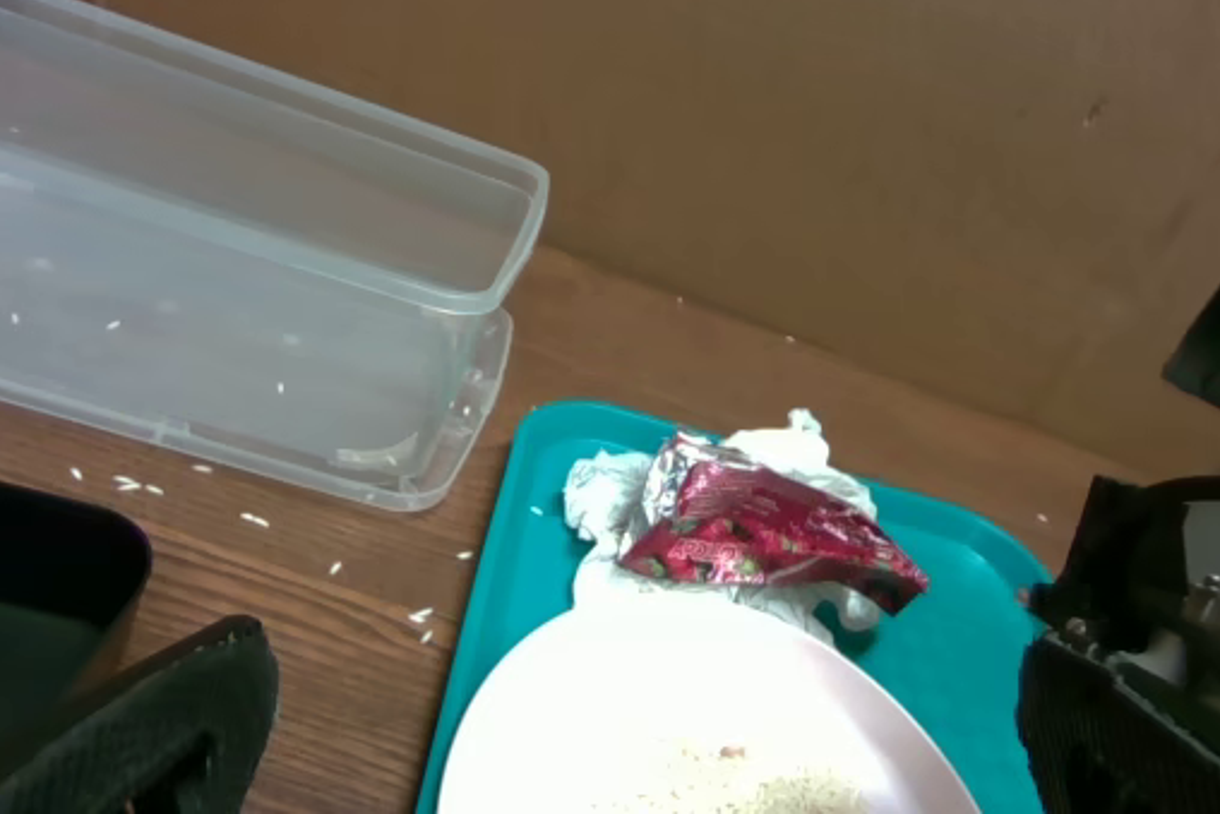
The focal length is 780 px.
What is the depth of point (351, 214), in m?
0.429
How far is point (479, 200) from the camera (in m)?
0.418
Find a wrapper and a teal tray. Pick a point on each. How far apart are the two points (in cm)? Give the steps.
Wrapper: at (736, 527), depth ≈ 33.6 cm
Teal tray: at (940, 656), depth ≈ 36.3 cm
Offset in the image plane ≈ 11.8 cm
Depth offset = 36.3 − 33.6 = 2.7 cm
Total distance = √(offset in the image plane² + depth offset²) = √(11.8² + 2.7²) = 12.1 cm
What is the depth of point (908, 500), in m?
0.446
